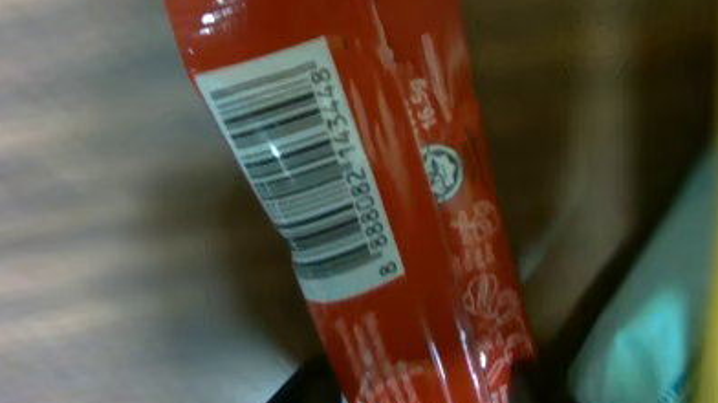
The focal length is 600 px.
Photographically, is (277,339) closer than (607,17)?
No

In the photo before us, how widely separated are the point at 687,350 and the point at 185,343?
7.6 centimetres

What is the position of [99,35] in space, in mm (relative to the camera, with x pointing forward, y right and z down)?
(80, -33, -21)

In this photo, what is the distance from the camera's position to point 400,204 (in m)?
0.074

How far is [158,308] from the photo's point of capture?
0.096 m

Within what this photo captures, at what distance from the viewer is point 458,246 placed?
0.077m

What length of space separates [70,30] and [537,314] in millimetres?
79

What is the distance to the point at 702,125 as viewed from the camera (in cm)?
8.2

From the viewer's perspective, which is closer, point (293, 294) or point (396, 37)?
point (396, 37)

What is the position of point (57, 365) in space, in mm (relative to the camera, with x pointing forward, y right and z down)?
(100, -46, 25)

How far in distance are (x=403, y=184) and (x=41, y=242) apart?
5.5cm

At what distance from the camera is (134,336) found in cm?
9.8

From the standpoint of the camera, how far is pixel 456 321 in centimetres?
8.0

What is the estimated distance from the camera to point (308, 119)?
0.069m

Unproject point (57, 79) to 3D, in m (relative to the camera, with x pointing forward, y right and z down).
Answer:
(0.082, -0.039, -0.016)

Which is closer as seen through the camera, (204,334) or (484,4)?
(484,4)

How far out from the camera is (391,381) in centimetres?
8.2

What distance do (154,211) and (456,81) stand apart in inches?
1.87

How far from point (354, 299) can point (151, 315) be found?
0.037 meters

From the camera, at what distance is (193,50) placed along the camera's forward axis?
0.066m
